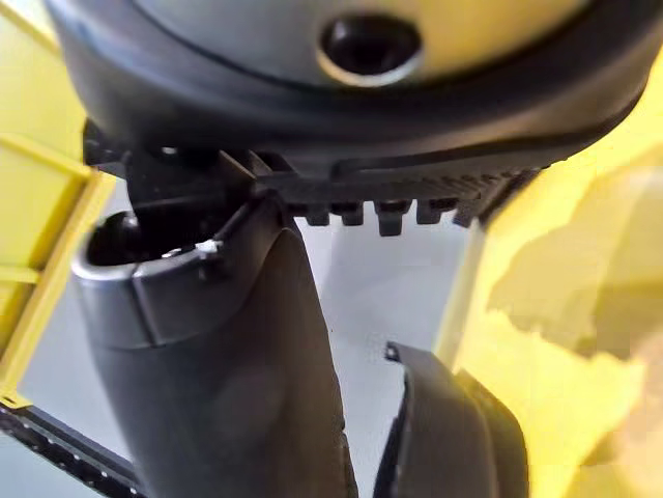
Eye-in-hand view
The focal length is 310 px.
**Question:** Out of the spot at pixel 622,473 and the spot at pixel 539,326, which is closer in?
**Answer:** The spot at pixel 622,473.

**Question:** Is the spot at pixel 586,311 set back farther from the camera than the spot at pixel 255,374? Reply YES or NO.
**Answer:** YES.

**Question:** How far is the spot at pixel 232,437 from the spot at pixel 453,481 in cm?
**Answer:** About 6.0 cm.

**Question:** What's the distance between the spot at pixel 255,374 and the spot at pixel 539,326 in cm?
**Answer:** About 13.5 cm.

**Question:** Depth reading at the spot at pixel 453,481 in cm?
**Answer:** About 8.2 cm.

